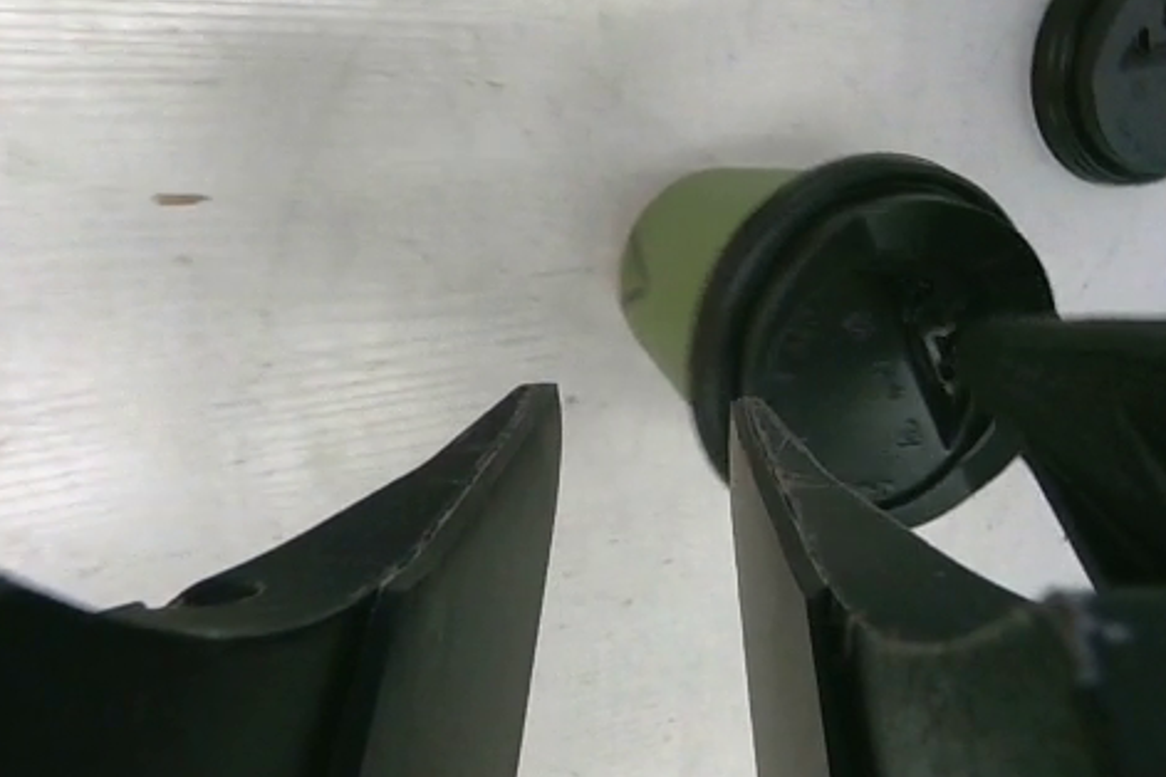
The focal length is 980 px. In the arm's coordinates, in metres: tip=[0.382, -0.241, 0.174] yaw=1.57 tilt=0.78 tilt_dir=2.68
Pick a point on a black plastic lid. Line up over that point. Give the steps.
Black plastic lid: at (840, 293)
Spot straight below the gripper: (456, 261)
Gap right in the picture: about 0.060 m
Gap up in the picture: about 0.007 m (measured in the arm's xy plane; from this camera angle, the point appears below the landing spot)
Picture right, in the arm's axes = (cos(yaw), sin(yaw)) = (cos(1.57), sin(1.57)) = (0.001, 1.000)
Picture up, in the arm's axes = (-sin(yaw), cos(yaw)) = (-1.000, 0.001)
Move = gap right * picture right + gap up * picture up = 0.060 * (0.001, 1.000) + 0.007 * (-1.000, 0.001) = (-0.007, 0.060) m
Goal = tip + move = (0.382, -0.241) + (-0.007, 0.060) = (0.375, -0.181) m
Length of the move = sqrt((-0.007)^2 + 0.060^2) = 0.060 m
Already lined up (within 0.02 m)? 0.060 >= 0.02, so no
